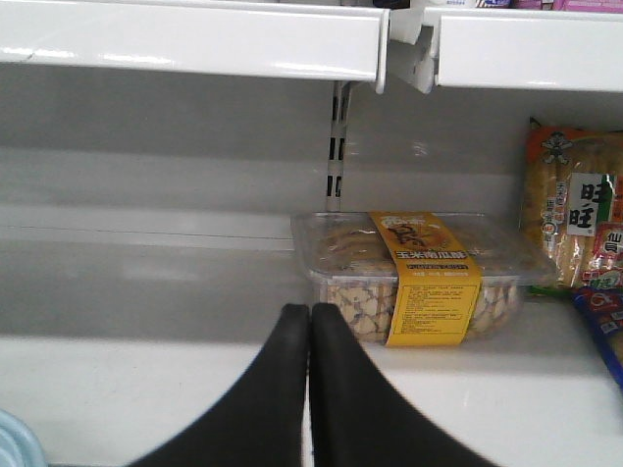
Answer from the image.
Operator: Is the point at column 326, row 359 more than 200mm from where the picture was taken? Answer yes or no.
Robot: No
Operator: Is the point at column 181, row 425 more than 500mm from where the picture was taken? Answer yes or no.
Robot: No
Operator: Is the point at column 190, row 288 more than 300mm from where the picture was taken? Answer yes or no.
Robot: Yes
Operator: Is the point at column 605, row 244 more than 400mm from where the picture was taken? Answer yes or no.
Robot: Yes
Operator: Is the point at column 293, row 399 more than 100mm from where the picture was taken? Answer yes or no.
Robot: No
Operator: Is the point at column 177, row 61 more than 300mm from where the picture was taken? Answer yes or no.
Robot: No
